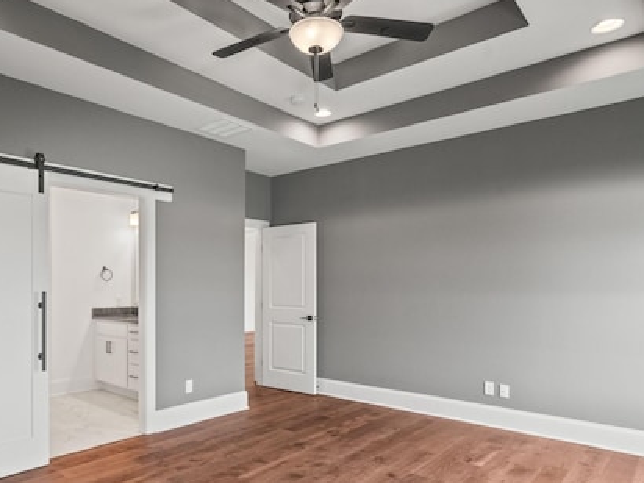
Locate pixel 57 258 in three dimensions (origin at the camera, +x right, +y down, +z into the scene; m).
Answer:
(-3.38, 0.22, 5.48)

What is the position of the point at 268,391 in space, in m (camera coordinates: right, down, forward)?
(-0.73, 1.99, 5.91)

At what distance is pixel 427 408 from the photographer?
5013 millimetres

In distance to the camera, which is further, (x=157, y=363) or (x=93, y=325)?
(x=93, y=325)

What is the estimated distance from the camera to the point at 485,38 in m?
3.58

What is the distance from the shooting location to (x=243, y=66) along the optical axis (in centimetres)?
375

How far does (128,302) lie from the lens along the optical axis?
20.5 feet

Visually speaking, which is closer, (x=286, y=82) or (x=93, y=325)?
(x=286, y=82)

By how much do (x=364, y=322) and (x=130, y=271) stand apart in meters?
3.40

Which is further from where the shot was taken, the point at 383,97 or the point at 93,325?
the point at 93,325

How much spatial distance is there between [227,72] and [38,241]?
2024mm

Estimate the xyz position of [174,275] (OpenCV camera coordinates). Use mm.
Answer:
(-1457, 339, 4347)

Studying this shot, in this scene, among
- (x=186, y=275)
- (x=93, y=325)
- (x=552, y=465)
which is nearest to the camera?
(x=552, y=465)

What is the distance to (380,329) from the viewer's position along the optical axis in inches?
215

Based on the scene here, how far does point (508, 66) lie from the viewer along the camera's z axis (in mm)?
4049

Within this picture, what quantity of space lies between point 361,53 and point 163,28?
173 centimetres

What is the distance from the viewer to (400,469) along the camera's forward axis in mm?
3443

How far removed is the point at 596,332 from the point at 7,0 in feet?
16.7

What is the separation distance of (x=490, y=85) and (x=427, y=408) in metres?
3.23

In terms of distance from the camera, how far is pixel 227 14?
3226mm

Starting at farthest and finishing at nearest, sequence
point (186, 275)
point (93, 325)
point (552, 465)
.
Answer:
point (93, 325) > point (186, 275) > point (552, 465)

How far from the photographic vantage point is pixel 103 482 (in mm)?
2938

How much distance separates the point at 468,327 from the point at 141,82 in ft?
12.6
